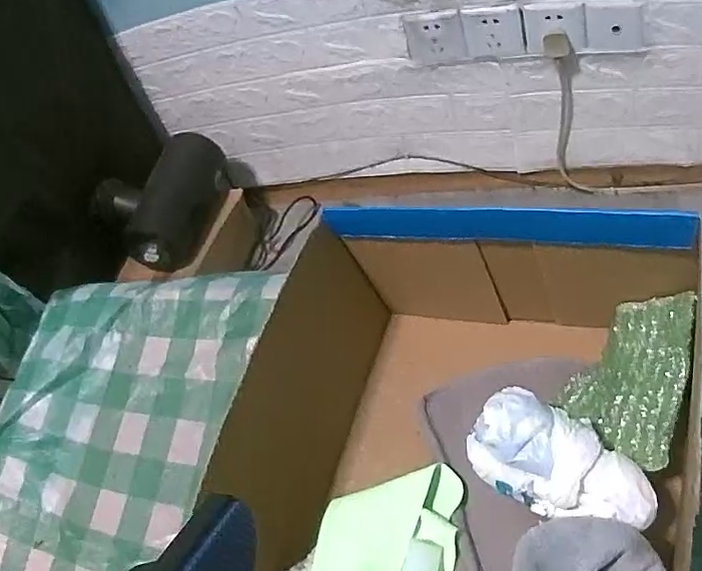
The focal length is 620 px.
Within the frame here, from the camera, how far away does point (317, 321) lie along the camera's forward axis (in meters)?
0.373

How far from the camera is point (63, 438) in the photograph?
1.609 feet

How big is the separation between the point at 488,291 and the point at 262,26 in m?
0.682

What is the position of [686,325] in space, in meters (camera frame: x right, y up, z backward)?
(0.171, -0.019, -0.281)

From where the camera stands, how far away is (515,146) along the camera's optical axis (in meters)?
0.946

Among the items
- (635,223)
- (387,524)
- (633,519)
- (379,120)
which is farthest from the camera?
(379,120)

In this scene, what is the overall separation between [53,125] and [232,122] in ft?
1.074

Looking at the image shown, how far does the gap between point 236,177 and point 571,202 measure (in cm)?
61.8

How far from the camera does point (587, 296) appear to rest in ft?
1.113

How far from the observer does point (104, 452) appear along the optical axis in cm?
47.5

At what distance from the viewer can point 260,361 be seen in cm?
33.2

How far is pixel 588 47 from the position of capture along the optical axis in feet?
2.507

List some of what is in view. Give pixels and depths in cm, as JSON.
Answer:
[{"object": "green bubble sheet", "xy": [631, 381], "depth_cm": 28.7}, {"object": "blue cardboard box", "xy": [503, 226], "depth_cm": 31.9}]

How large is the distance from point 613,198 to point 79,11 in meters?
0.922

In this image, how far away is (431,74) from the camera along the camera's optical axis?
0.880 m

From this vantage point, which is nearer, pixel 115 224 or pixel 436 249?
pixel 436 249

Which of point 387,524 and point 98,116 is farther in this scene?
point 98,116

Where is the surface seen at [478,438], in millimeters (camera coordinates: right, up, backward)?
(56, -69, -265)
